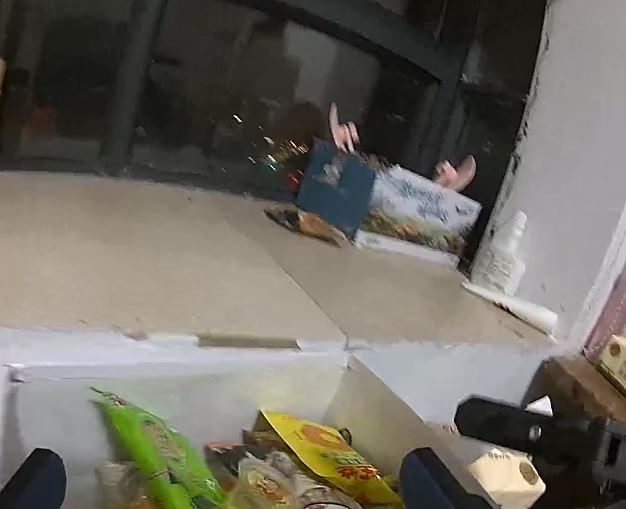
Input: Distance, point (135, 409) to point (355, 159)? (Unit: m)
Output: 0.612 metres
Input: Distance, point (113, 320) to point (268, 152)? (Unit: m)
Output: 0.654 metres
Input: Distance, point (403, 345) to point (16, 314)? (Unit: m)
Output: 0.353 metres
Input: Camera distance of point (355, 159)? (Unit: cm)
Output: 74.2 centimetres
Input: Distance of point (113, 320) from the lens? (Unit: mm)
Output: 268 millimetres
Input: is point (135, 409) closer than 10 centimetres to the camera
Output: No
